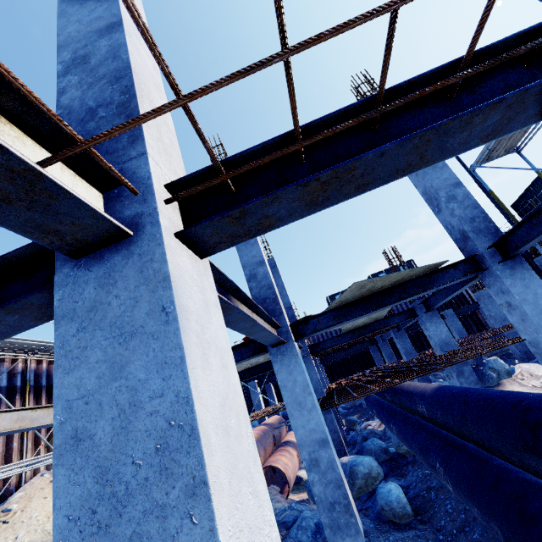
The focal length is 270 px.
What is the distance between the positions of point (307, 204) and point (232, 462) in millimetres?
1333

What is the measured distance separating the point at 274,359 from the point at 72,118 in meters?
5.19

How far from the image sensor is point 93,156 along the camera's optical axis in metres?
1.19

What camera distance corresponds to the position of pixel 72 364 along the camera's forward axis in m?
1.18

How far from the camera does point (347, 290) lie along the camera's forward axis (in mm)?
5113

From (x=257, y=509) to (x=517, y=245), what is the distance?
6356mm

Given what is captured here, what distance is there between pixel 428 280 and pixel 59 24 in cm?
692

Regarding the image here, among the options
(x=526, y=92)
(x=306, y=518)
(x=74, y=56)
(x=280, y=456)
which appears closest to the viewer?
(x=526, y=92)

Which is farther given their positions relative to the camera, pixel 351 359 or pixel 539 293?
pixel 351 359

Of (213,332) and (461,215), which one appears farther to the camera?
(461,215)

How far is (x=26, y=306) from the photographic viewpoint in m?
1.61

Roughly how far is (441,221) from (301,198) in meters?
6.60

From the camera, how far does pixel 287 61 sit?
3.61 feet

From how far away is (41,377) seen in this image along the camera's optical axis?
11.4m

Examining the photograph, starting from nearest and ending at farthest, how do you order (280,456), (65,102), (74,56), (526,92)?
(526,92)
(65,102)
(74,56)
(280,456)

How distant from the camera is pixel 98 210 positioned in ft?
3.81

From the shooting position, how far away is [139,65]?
2137 mm

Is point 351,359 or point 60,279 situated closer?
point 60,279

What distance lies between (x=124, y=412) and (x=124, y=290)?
0.52 meters

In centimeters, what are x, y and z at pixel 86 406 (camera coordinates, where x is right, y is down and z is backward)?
(-74, 55, -110)

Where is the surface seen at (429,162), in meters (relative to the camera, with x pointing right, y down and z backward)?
(0.94, -0.65, -1.61)

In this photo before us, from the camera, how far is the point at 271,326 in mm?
5660

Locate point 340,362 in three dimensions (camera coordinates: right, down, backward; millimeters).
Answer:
(7207, 9594, -28297)
